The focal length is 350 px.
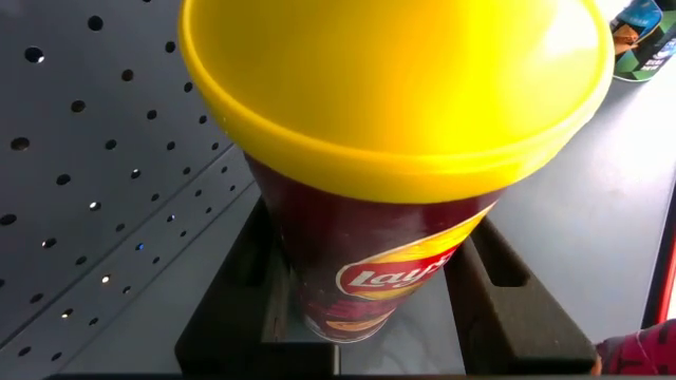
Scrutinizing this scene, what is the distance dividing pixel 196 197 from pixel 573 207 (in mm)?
287

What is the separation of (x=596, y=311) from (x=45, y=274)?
0.331 meters

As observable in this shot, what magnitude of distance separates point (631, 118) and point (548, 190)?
5.17 inches

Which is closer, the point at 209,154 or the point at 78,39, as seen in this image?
the point at 78,39

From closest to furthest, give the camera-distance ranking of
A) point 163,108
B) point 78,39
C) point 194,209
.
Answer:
point 78,39, point 163,108, point 194,209

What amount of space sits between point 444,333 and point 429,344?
0.041 ft

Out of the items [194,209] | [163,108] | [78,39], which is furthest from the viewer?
[194,209]

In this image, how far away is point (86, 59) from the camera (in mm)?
154

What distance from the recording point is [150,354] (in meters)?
0.218

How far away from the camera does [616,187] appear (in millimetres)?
277

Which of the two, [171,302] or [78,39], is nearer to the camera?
[78,39]

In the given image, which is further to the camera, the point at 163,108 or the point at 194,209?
the point at 194,209

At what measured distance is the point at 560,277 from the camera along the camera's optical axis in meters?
0.237

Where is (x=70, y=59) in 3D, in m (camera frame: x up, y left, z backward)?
(0.060, 0.118, -0.149)

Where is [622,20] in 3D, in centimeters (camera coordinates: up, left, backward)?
(16.6, -26.6, -32.2)

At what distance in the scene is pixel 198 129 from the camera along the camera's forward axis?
0.739 ft

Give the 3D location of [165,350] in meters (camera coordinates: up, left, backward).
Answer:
(-0.098, 0.111, -0.219)

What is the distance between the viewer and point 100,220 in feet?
0.653

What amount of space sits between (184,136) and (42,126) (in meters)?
0.075

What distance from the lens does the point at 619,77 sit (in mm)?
348

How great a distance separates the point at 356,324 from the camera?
121 mm

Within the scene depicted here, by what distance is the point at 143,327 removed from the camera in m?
0.227

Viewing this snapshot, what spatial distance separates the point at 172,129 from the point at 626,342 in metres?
0.244
